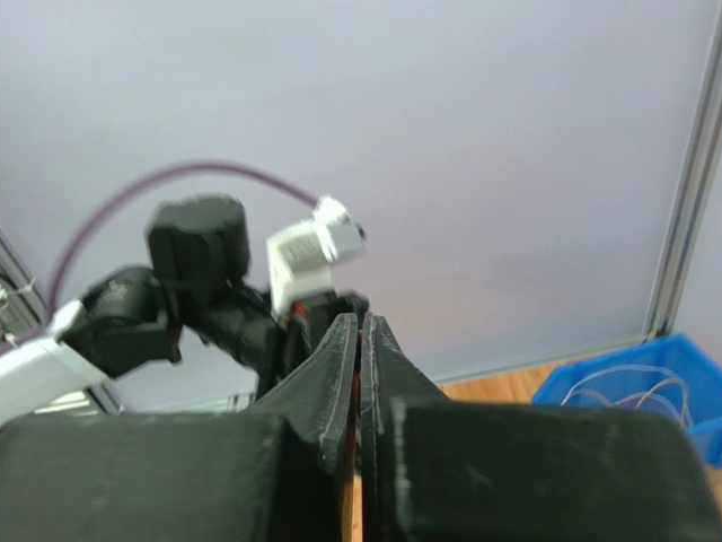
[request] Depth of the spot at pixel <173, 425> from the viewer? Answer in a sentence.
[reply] The depth of the spot at pixel <173, 425> is 3.4 centimetres.
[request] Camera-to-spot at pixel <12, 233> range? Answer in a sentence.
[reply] From where the picture was taken, the spot at pixel <12, 233> is about 68.5 centimetres away.
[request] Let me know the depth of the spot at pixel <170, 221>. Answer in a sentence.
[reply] The distance from the camera to the spot at pixel <170, 221> is 33.9 centimetres.
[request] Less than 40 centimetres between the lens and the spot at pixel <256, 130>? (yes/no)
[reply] no
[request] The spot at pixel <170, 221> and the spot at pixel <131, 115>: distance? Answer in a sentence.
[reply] The distance separating the spot at pixel <170, 221> and the spot at pixel <131, 115> is roughly 35.9 centimetres.
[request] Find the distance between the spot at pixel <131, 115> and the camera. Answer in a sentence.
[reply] The distance between the lens and the spot at pixel <131, 115> is 61.5 centimetres.
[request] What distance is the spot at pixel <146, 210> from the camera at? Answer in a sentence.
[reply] The spot at pixel <146, 210> sits 68.8 centimetres from the camera.
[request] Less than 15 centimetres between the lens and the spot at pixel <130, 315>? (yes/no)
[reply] no
